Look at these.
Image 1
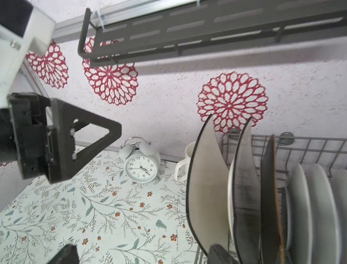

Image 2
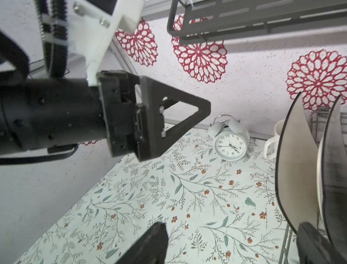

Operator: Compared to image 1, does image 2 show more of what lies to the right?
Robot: no
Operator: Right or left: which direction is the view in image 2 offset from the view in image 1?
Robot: left
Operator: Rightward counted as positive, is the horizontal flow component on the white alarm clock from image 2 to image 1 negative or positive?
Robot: negative
